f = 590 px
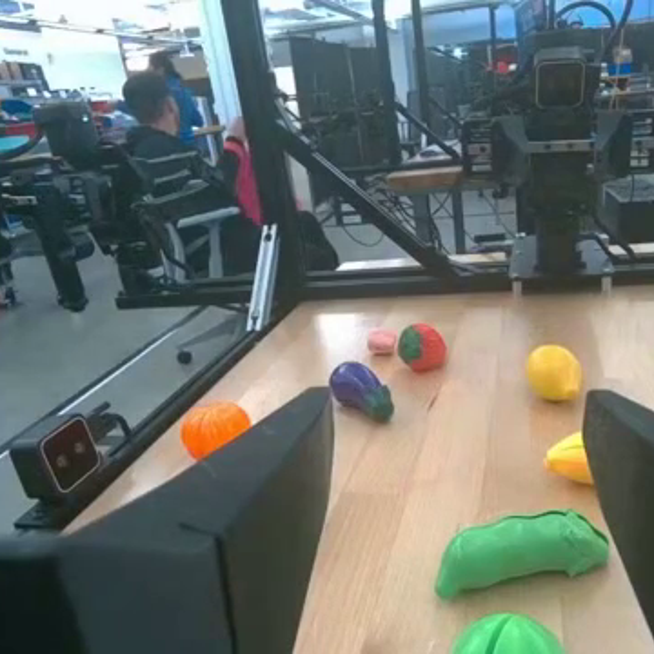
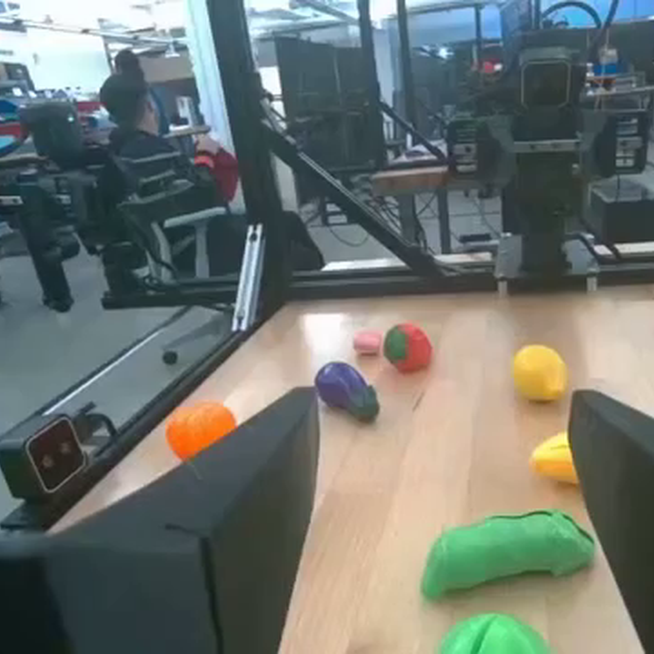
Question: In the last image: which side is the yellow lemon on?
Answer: right

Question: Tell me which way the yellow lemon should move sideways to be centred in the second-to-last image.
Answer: left

